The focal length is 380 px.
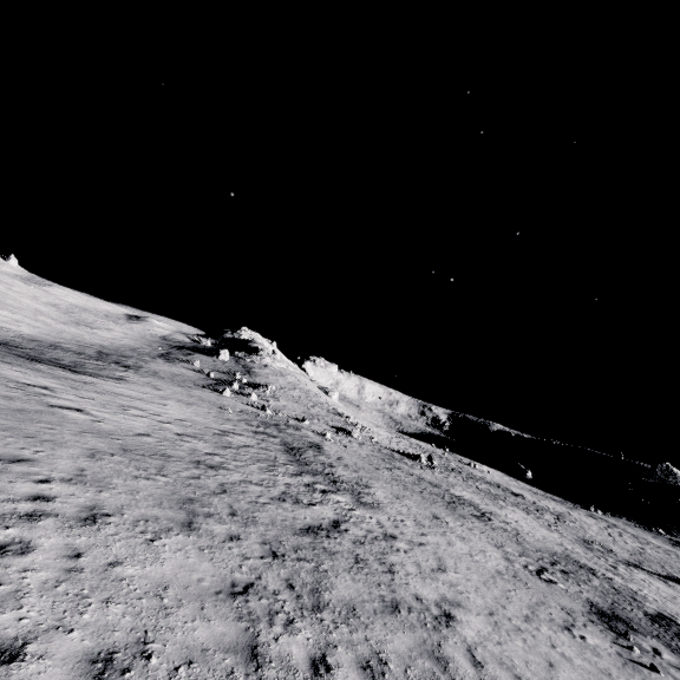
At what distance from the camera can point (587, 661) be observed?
413 inches

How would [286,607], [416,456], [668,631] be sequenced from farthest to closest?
1. [416,456]
2. [668,631]
3. [286,607]

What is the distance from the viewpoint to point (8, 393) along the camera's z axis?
44.4 feet

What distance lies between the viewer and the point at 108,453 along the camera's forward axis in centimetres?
1134

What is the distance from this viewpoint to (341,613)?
7.79 metres

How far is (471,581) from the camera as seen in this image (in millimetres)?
13610

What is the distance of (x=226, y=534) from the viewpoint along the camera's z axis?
30.5 feet

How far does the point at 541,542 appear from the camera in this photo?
91.3ft

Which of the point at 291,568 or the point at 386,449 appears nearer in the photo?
the point at 291,568

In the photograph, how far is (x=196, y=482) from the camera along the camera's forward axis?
1237 centimetres

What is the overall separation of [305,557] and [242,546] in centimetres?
178

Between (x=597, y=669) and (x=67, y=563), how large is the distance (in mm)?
12867

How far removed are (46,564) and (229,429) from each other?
21996mm

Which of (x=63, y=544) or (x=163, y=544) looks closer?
(x=63, y=544)

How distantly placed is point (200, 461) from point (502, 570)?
13658 mm

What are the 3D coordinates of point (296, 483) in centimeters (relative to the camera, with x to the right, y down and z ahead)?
(-205, 682, 1804)

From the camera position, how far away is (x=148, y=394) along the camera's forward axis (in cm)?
2978

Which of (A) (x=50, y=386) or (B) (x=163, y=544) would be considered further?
(A) (x=50, y=386)

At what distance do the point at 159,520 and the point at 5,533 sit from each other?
3153 millimetres

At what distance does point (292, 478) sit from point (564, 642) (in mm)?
11706

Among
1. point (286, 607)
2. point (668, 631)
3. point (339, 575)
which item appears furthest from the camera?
point (668, 631)

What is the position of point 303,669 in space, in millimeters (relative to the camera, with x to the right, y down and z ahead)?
(-524, 4782, 5586)

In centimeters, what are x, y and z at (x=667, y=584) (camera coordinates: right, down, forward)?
(2494, 1871, 2961)
